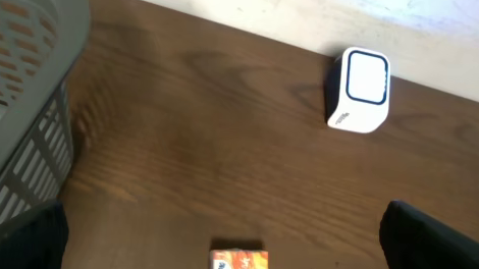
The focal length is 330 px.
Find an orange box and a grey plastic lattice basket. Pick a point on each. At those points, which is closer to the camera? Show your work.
Orange box: at (241, 267), depth ≈ 40.3 cm
Grey plastic lattice basket: at (16, 15), depth ≈ 28.4 cm
Comparison: 28.4 < 40.3
Closer to the camera: grey plastic lattice basket
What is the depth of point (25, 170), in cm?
29.7
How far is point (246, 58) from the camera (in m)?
0.60
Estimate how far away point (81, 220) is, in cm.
41.9
